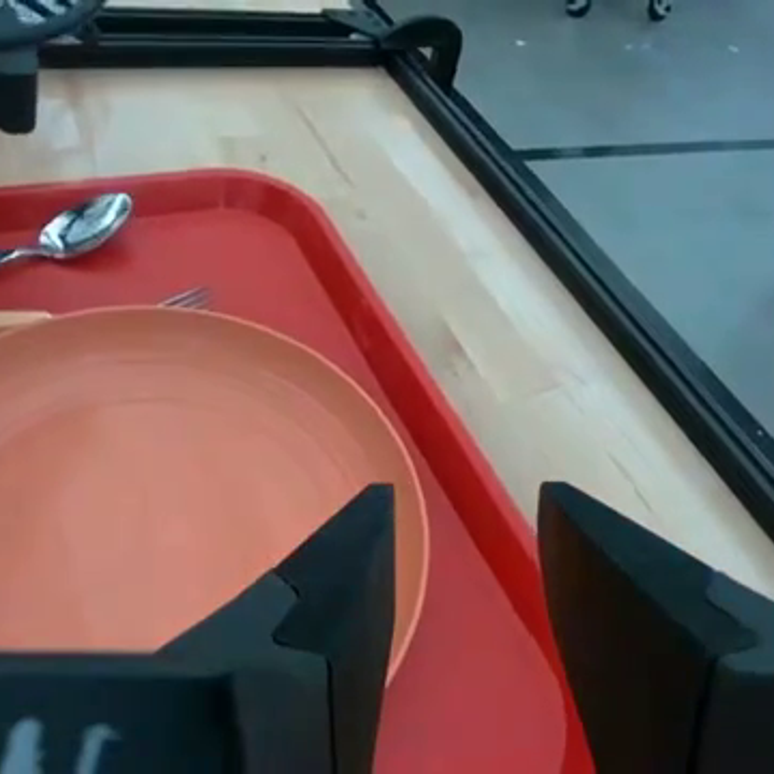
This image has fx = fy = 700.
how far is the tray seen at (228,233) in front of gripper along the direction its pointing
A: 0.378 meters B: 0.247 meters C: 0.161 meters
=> A: 0.378 meters
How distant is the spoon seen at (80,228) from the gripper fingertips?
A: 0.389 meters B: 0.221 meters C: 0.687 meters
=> A: 0.389 meters
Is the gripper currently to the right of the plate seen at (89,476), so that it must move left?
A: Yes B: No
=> A: Yes
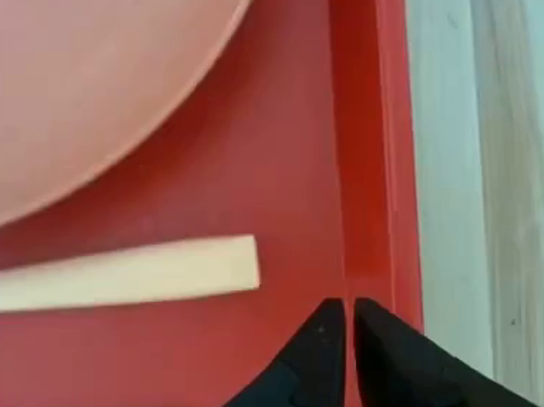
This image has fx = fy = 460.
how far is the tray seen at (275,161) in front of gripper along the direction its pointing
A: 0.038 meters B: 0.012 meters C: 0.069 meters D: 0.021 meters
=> C: 0.069 meters
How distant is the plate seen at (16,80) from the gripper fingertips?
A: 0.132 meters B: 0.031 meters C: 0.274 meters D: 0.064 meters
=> A: 0.132 meters
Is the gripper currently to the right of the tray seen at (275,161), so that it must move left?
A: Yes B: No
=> A: Yes
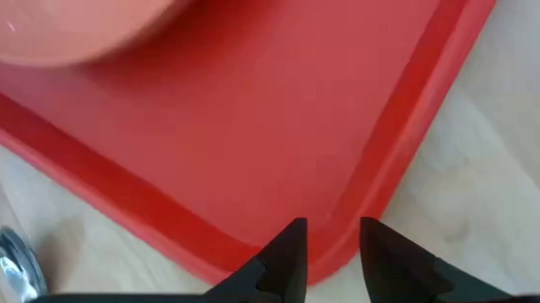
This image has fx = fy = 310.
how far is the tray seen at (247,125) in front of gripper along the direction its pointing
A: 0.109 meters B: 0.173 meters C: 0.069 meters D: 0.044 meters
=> C: 0.069 meters
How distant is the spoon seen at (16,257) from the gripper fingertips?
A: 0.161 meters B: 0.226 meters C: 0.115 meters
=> B: 0.226 meters
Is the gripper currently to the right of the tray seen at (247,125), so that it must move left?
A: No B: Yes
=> B: Yes
